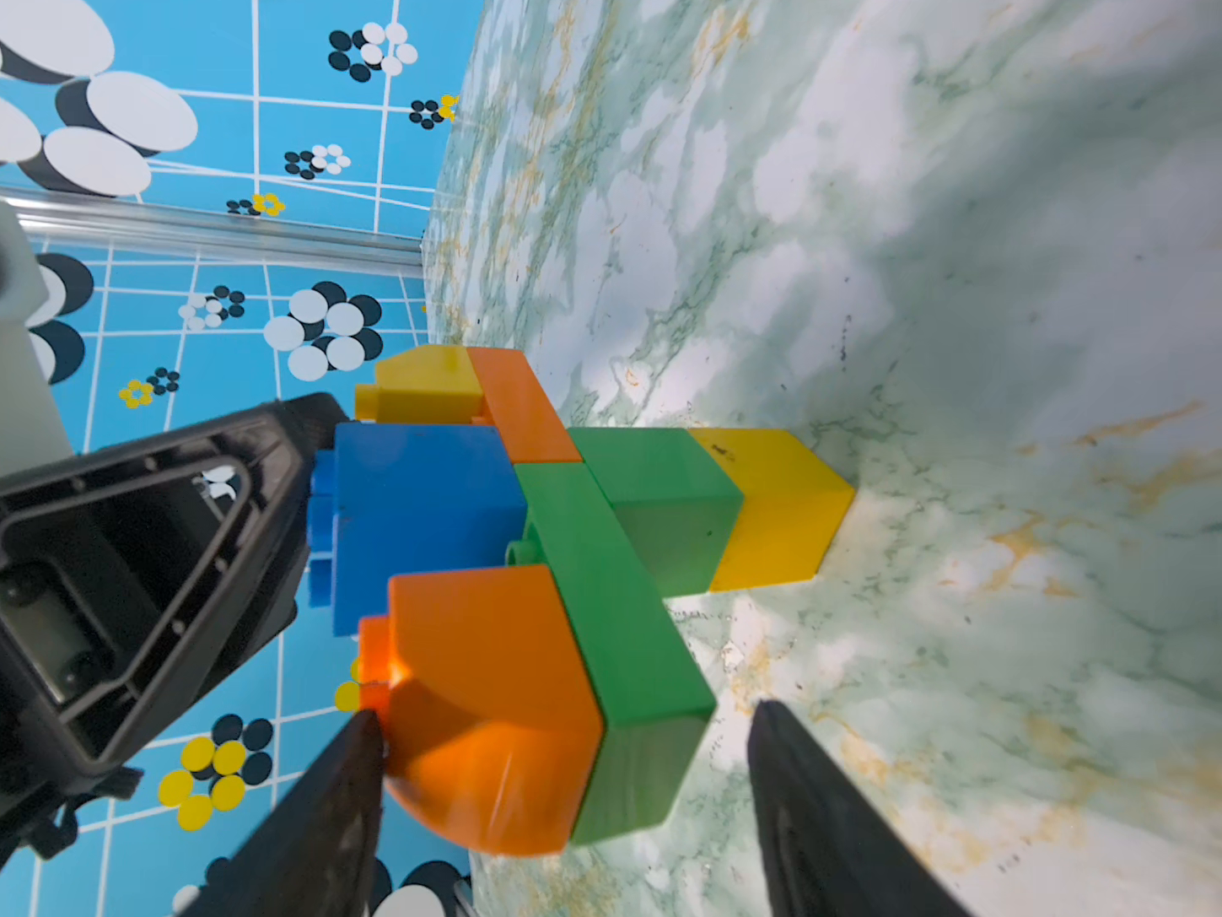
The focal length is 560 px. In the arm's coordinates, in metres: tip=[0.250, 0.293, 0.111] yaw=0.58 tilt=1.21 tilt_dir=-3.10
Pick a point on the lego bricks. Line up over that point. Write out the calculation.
Lego bricks: at (481, 711)
Going straight down, the gripper lands at: (555, 739)
Offset right in the image ≈ 0.013 m, ignoring height (the point only appears left of the landing spot because of the viewpoint)
Offset up in the image ≈ 0.012 m
Image right, in the arm's axes = (cos(yaw), sin(yaw)) = (cos(0.58), sin(0.58)) = (0.836, 0.548)
Image up, in the arm's axes = (-sin(yaw), cos(yaw)) = (-0.548, 0.836)
Move = offset right × image right + offset up × image up = 0.013 × (0.836, 0.548) + 0.012 × (-0.548, 0.836) = (0.004, 0.017) m
Goal = tip + move = (0.250, 0.293) + (0.004, 0.017) = (0.254, 0.310) m
Length of the move = √(0.004² + 0.017²) = 0.017 m
Lined up already (within 0.02 m)? 0.017 < 0.02, so yes
